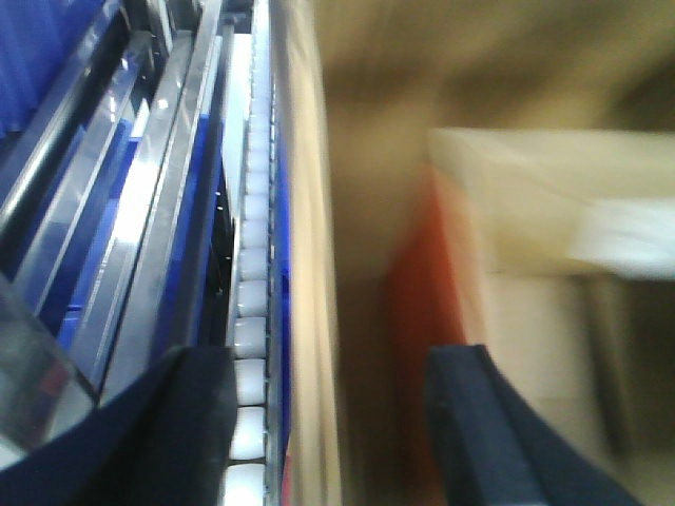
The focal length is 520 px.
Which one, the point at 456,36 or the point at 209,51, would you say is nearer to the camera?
the point at 456,36

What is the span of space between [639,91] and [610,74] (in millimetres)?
33

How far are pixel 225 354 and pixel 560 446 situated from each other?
0.06 m

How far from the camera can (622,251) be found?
0.31 m

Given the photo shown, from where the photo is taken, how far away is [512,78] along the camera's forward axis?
1.159ft

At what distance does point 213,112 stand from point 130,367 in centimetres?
32.6

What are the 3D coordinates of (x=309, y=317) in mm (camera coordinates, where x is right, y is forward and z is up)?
(-5, 155, -26)

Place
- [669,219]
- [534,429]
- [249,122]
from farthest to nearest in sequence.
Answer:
[249,122]
[669,219]
[534,429]

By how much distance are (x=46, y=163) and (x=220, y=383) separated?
48.1 cm

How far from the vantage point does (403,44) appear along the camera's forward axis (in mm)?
315

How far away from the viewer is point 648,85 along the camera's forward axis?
0.37 m

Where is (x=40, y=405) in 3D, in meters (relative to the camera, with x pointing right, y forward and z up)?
(-0.147, 0.269, -0.091)

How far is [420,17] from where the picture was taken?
0.981 feet

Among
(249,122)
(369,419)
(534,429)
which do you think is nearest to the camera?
(534,429)

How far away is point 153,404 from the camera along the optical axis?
0.297ft

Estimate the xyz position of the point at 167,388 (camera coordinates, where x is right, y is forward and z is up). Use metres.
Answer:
(-0.029, 0.095, -0.029)

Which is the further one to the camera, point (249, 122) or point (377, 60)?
point (249, 122)

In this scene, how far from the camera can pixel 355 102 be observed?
346mm

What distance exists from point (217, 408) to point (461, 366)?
1.84 inches

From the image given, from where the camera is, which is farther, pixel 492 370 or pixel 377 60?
pixel 377 60

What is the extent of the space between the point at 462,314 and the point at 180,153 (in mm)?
378

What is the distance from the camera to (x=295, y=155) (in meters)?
0.17

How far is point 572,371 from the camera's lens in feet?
1.15
